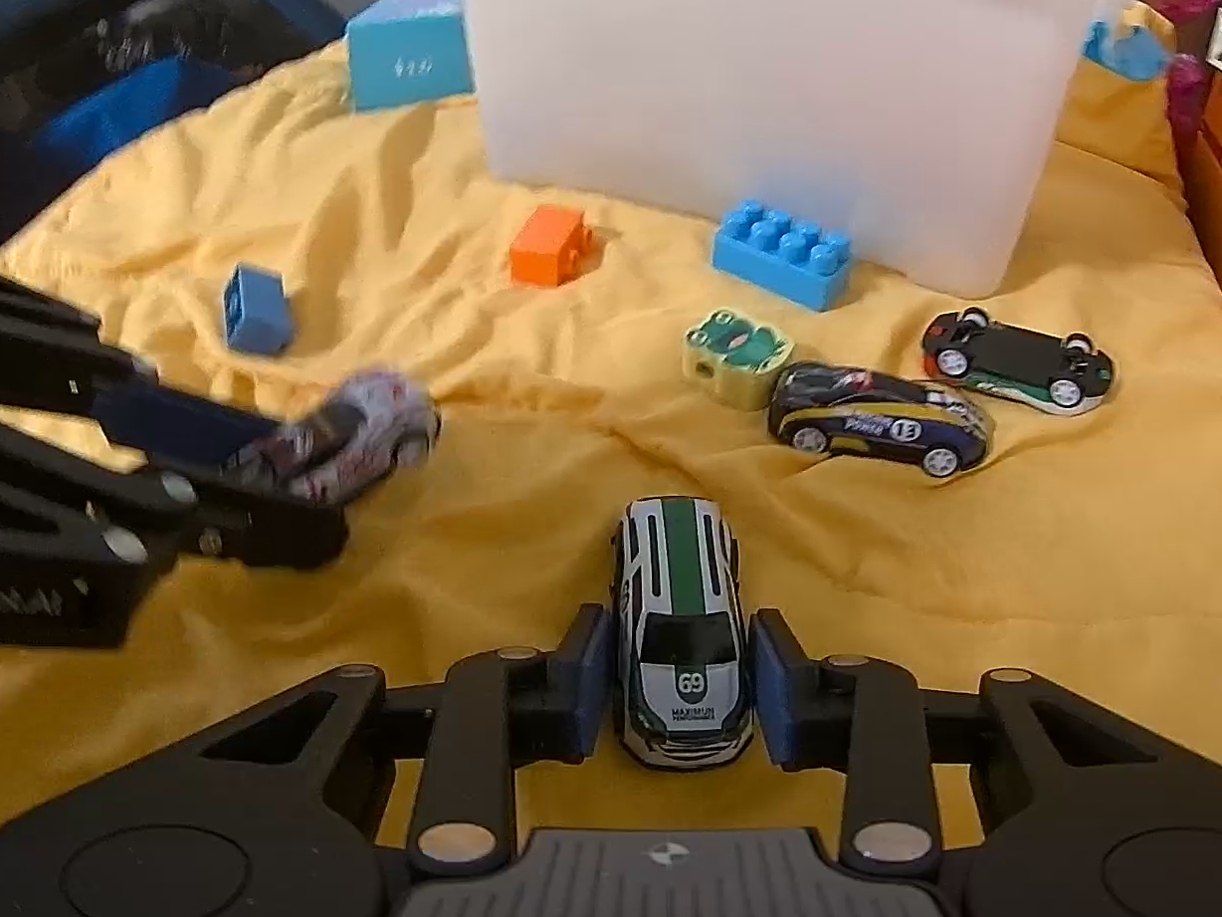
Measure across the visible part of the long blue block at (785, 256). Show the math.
Physical span ≈ 5.0 cm
Edges: (717, 231), (848, 279)
Span in the image = √((848 - 717)² + (279 - 231)²) = 140 px
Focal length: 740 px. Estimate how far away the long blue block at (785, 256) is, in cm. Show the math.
Depth = focal length · physical span / span in the image = 740 · 5.0 / 140 = 26.4 cm
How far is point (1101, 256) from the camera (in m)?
0.28
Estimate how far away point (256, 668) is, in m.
0.15
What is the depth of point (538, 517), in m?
0.18
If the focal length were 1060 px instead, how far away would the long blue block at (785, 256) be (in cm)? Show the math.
Depth = focal length · physical span / span in the image = 1060 · 5.0 / 140 = 37.9 cm
